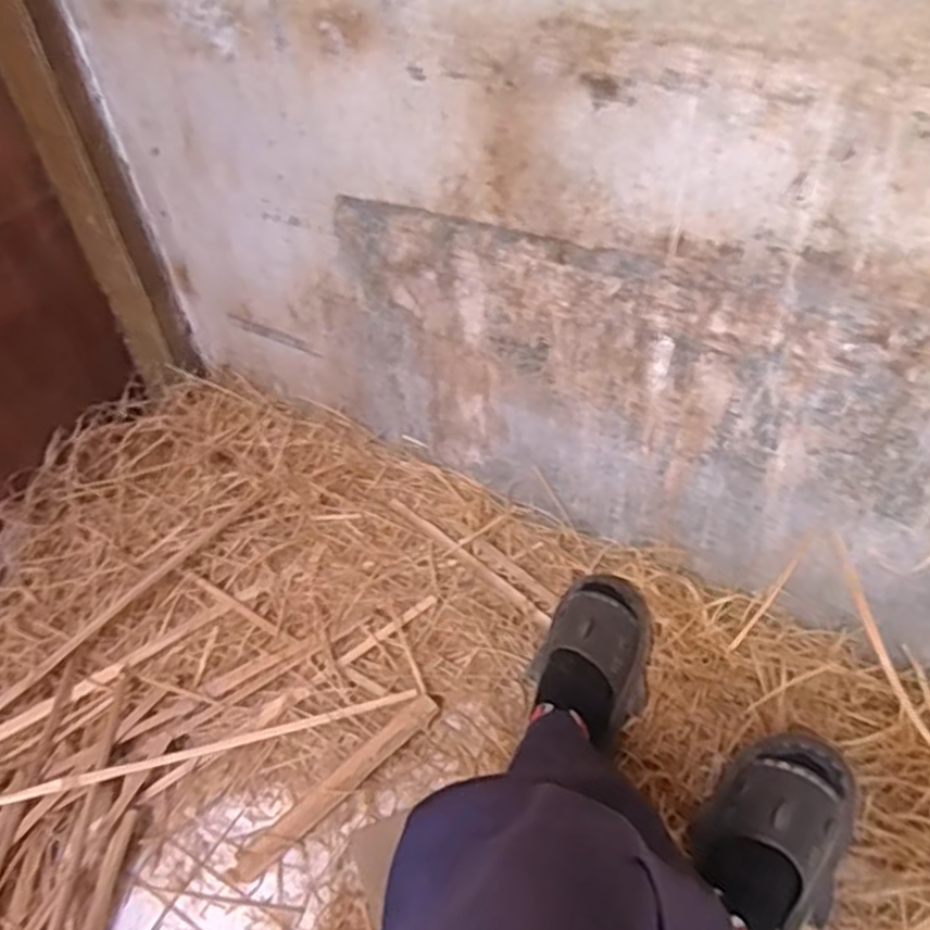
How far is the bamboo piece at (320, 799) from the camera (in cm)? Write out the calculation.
Edges: (233, 880), (433, 699)
Real size ~ 34.5 cm
Apparent size = sqrt((433 - 233)**2 + (880 - 699)**2) = 270 px
Focal length ~ 790 px
Distance = focal length * real size / apparent size = 790 * 34.5 / 270 = 100.9 cm
